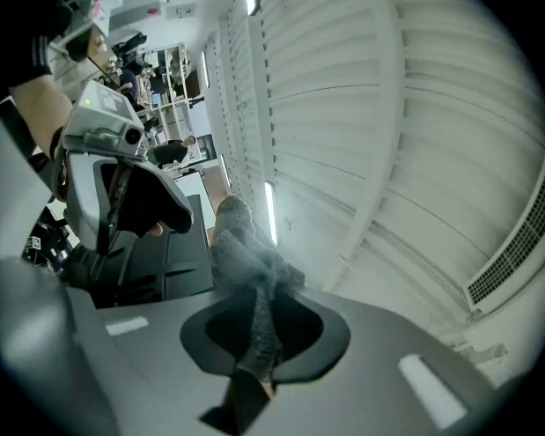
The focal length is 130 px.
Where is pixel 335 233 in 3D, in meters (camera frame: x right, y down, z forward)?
(0.752, 0.192, 1.516)

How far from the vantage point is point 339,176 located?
1.19m

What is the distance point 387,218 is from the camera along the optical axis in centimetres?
89.6

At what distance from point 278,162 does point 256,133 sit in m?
0.86

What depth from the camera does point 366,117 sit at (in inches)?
28.52

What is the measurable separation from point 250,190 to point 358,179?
3.09 meters

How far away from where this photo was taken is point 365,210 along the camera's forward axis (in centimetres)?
94.2

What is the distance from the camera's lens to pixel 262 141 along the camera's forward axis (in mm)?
1899

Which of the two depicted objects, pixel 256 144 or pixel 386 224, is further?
pixel 256 144

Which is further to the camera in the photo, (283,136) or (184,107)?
(184,107)

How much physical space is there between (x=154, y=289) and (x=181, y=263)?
85 millimetres

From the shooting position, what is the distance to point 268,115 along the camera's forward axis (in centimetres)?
169.2

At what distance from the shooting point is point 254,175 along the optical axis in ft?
10.49

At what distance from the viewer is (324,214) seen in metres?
1.57

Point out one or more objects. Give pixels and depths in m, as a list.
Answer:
- grey cloth (247, 254): 0.100 m

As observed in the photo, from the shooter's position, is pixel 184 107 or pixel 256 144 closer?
pixel 256 144

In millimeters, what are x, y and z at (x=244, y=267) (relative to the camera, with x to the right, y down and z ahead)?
(-21, 37, 96)

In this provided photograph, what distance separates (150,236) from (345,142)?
1.40 metres
